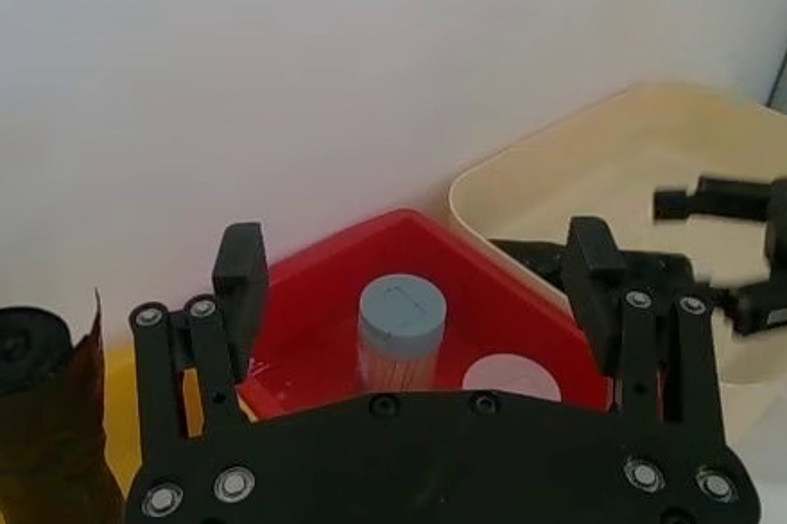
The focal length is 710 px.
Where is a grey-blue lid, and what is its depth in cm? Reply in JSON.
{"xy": [400, 305], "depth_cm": 41.4}
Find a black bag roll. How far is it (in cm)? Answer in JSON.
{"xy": [17, 392], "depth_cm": 24.1}
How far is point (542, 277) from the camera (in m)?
0.475
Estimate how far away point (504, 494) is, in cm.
10.2
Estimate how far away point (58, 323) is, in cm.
27.5
